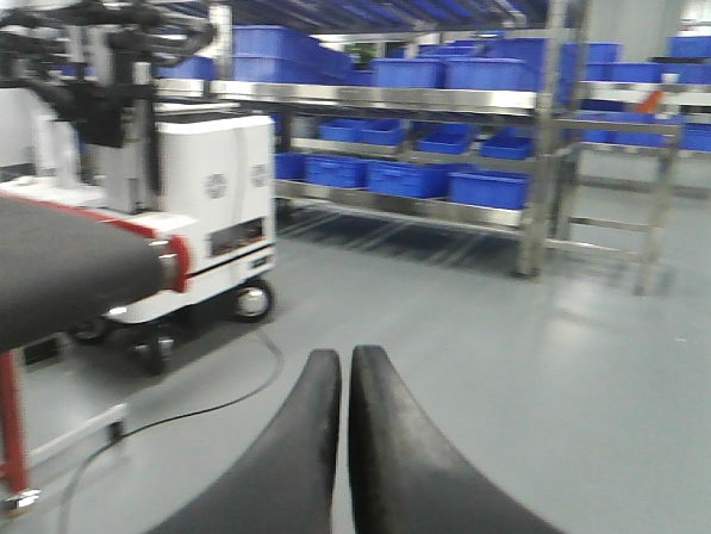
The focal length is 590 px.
Question: Depth to the steel shelf at pixel 457,97, please. A rough figure will do.
Answer: 2.8 metres

Question: what is distance of the conveyor at pixel 64,260 to the camera
A rough figure will do.
Answer: 0.8 metres

Question: Of pixel 22,304 and pixel 619,428, is the latter farther from the camera?
Answer: Yep

Question: Estimate the distance between the camera and pixel 559,321. A rough figure will do.
Answer: 2.5 metres

Question: checking depth order, pixel 86,440 or pixel 35,187 nearer the camera?
Answer: Pixel 86,440

Question: What depth does the camera see pixel 506,85 at? A rough figure will do.
Answer: 2.6 metres

Question: How far is the steel shelf at pixel 457,97 away from pixel 619,428? A rough figure will do.
Answer: 1.6 metres

Question: Are the camera and pixel 99,14 less than 0.97 metres apart?
Answer: Nope

